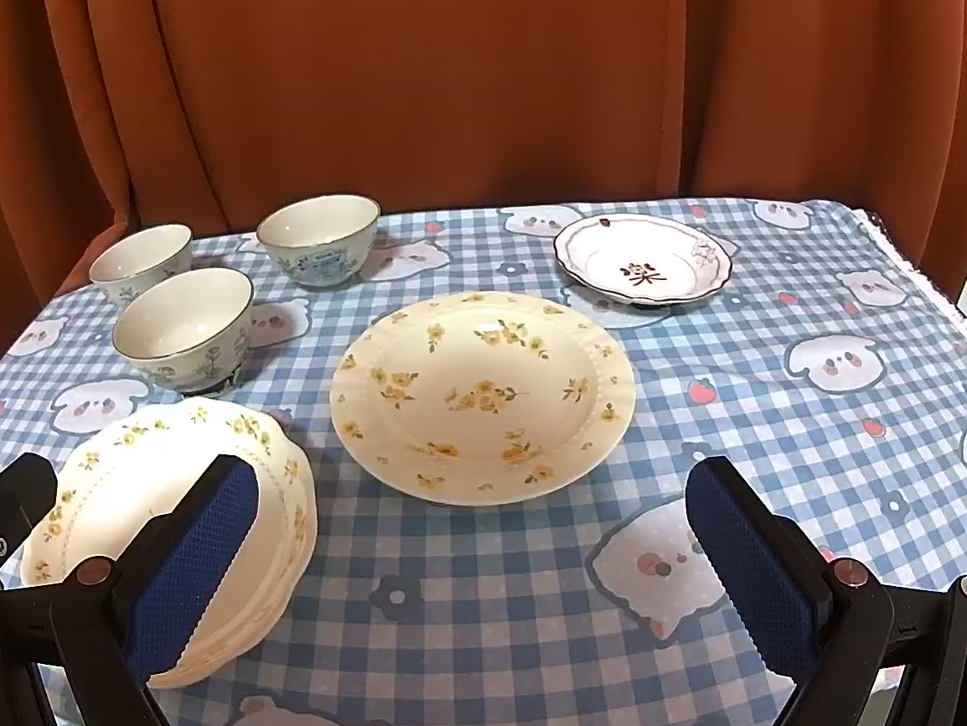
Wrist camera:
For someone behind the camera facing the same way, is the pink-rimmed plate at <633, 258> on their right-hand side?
yes
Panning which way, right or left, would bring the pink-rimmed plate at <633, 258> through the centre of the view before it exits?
right
